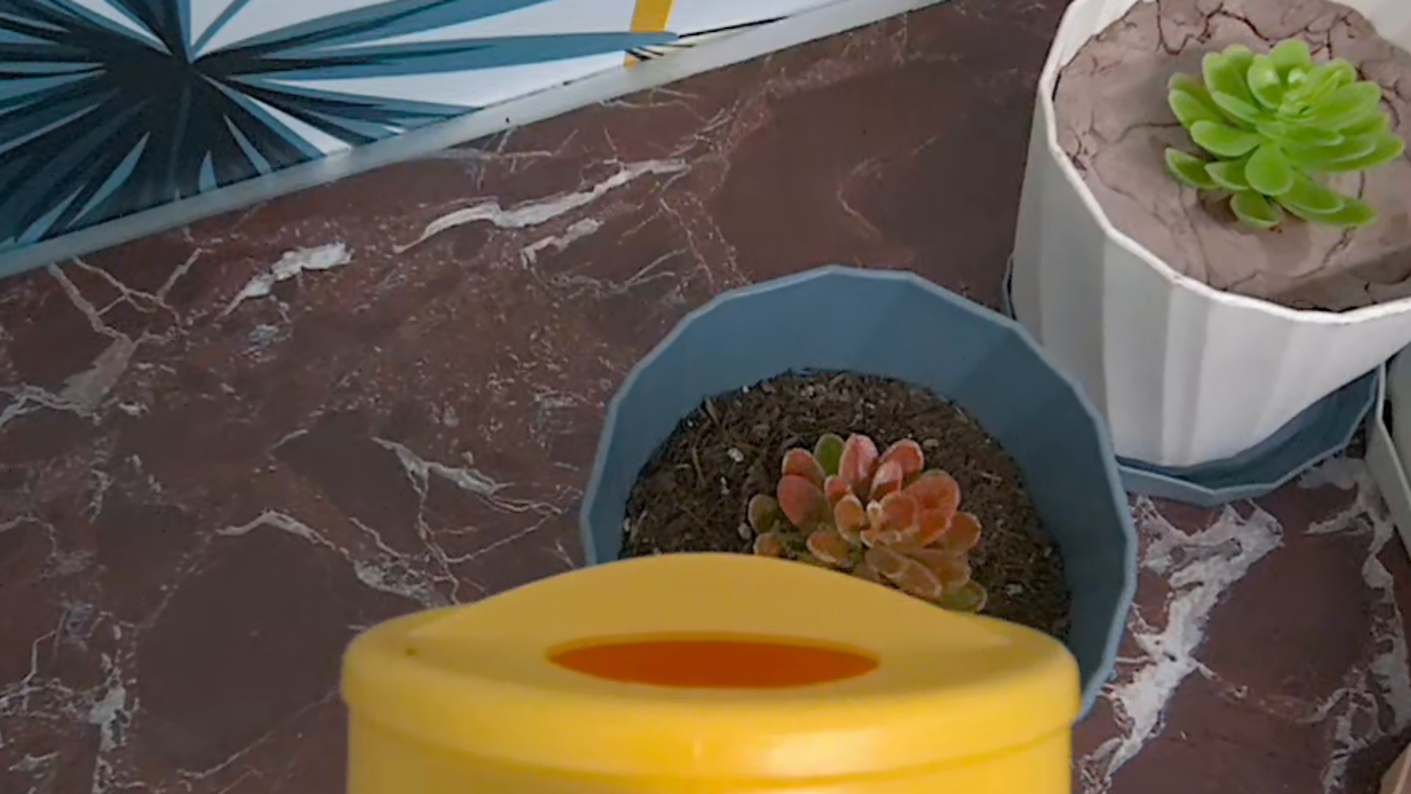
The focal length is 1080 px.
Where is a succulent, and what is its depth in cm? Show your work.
Pixel: (866, 512)
Endpoints: (778, 481), (979, 537)
Size in the image = √((979 - 778)² + (537 - 481)²) = 209 px
True size ≈ 6.4 cm
Distance from the camera = focal length · true size / size in the image = 1080 · 6.4 / 209 = 33.1 cm
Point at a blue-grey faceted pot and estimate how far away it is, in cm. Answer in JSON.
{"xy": [834, 320], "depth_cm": 34.6}
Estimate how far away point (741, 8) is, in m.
0.521
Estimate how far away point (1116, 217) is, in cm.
33.4
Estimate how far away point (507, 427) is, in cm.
42.4
